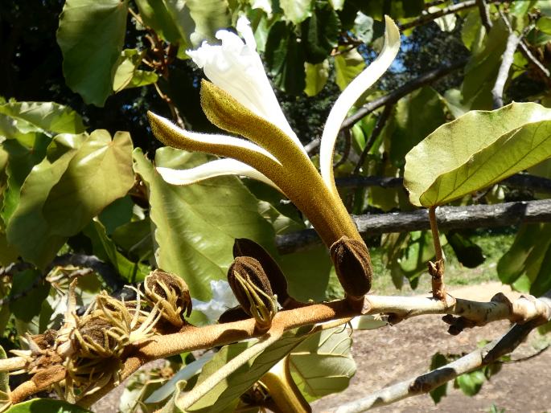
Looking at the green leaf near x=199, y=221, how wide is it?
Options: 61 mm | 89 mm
89 mm
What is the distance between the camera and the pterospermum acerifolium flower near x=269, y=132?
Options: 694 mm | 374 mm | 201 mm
374 mm
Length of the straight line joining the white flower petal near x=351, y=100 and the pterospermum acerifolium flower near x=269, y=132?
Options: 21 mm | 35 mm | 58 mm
58 mm
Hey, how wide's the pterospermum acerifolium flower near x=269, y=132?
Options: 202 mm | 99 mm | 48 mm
99 mm
